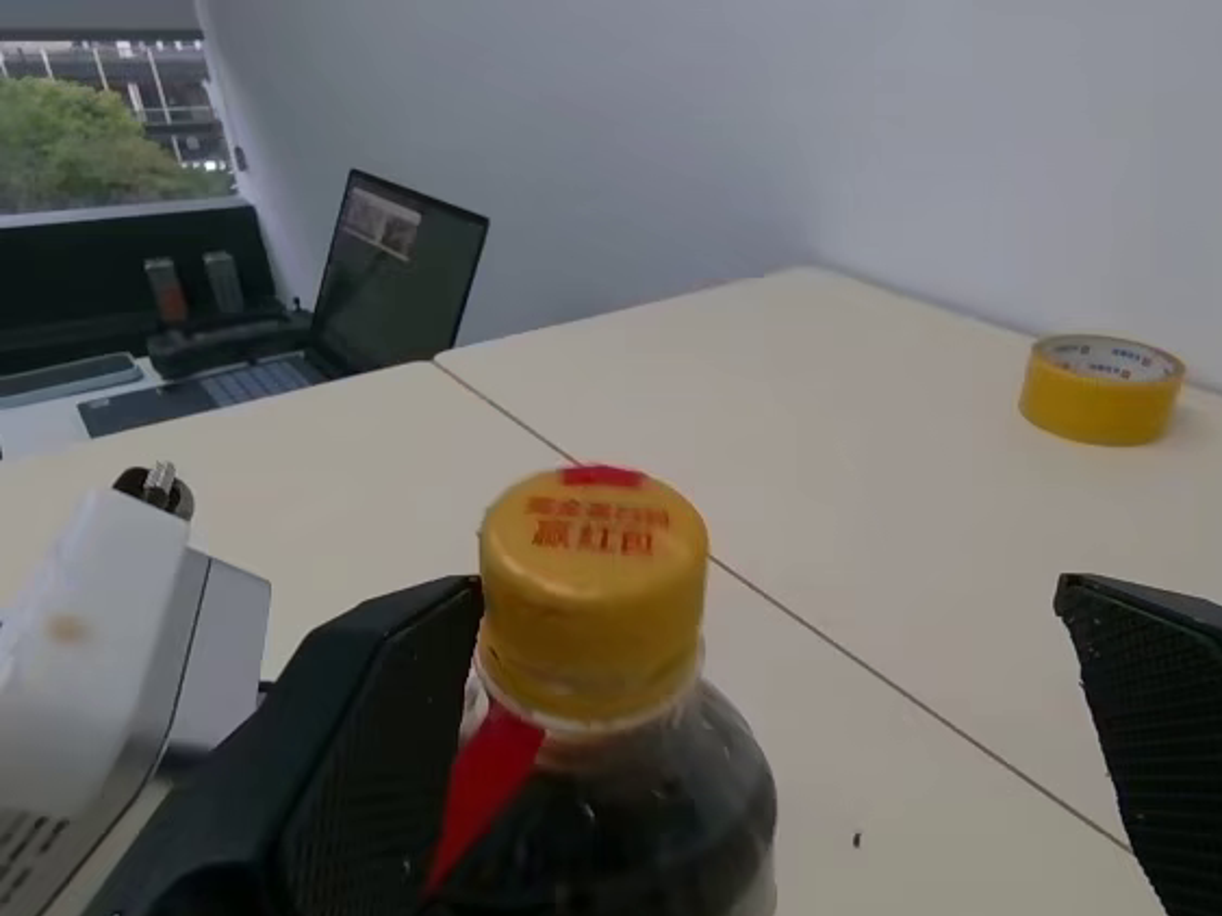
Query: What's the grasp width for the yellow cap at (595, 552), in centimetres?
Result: 2.4
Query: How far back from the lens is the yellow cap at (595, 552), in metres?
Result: 0.095
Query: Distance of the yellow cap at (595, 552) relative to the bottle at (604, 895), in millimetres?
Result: 47
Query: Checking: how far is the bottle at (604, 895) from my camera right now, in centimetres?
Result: 10.9
